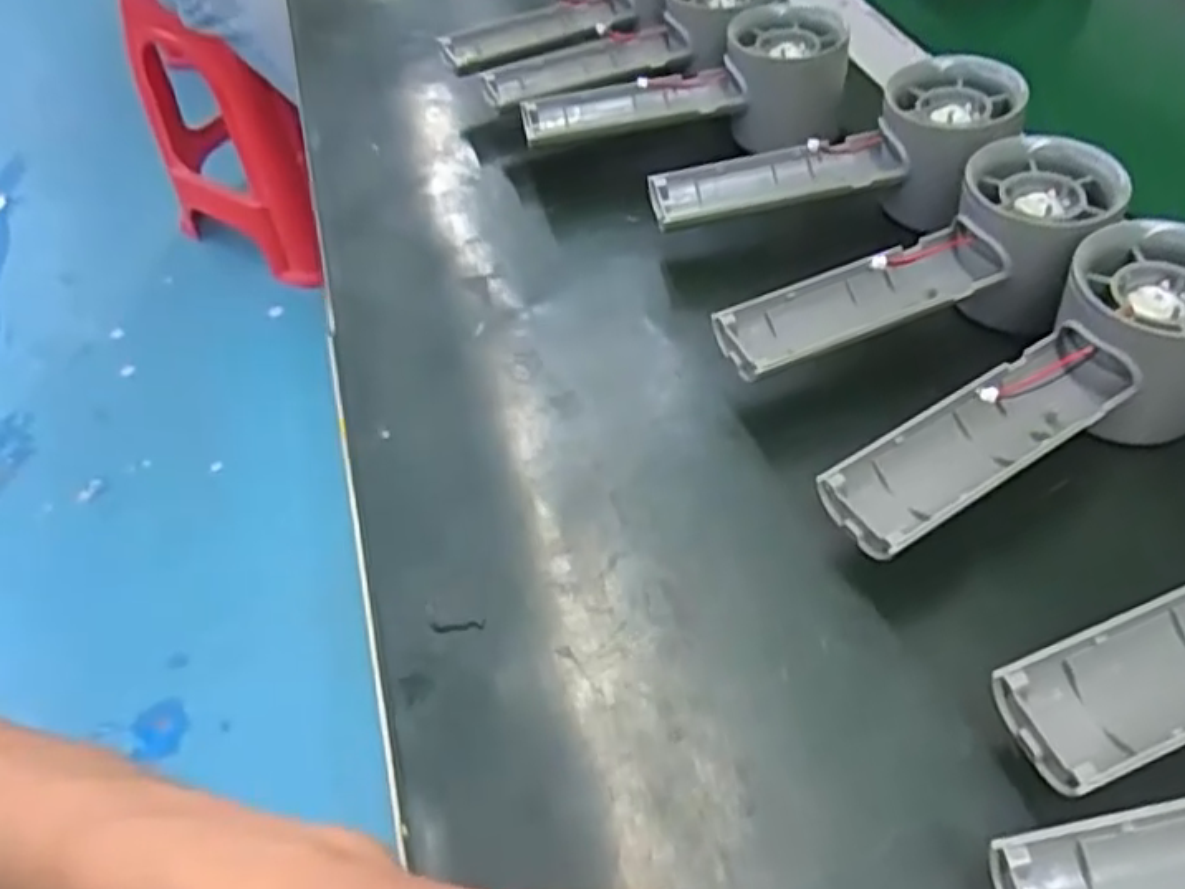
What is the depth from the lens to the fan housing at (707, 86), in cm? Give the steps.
Edges: (523, 102), (841, 90)
Real size parallel to the image plane ≈ 15.9 cm
Size in pixels = √((841 - 523)² + (102 - 90)²) = 318 px
Focal length ≈ 950 px
Depth = focal length · real size / size in pixels = 950 · 15.9 / 318 = 47.5 cm
